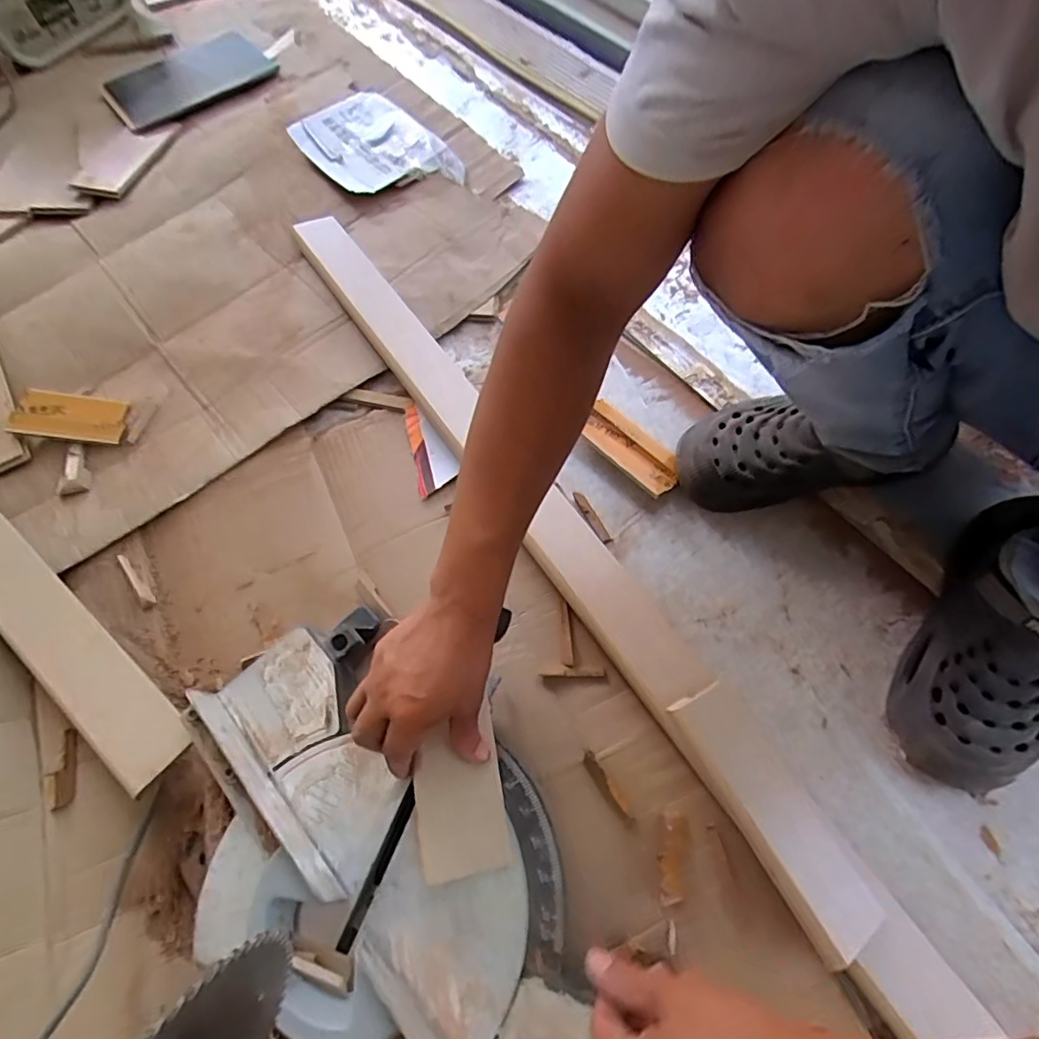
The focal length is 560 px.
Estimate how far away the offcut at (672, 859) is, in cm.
49.0
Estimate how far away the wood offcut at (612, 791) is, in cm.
52.2
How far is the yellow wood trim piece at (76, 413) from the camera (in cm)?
67.9
